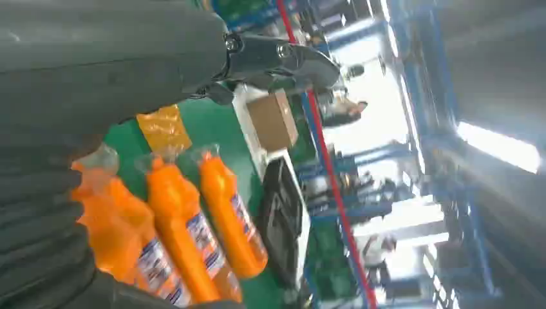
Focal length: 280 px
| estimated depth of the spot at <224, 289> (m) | 0.410 |
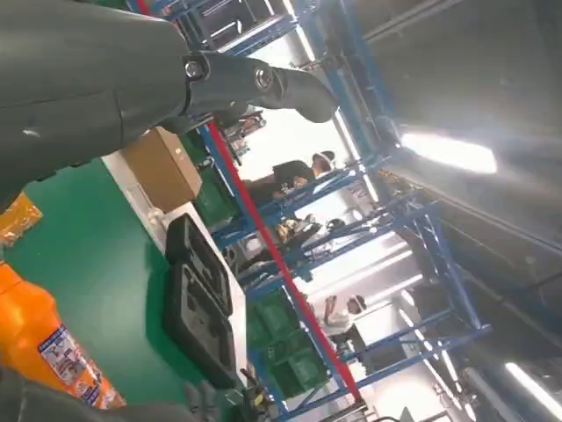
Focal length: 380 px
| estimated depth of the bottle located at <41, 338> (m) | 0.332 |
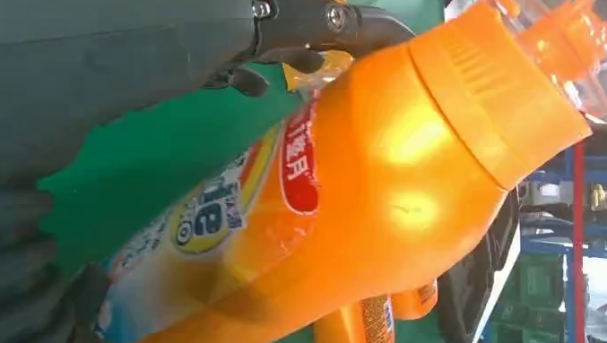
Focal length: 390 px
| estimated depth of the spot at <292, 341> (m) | 0.403 |
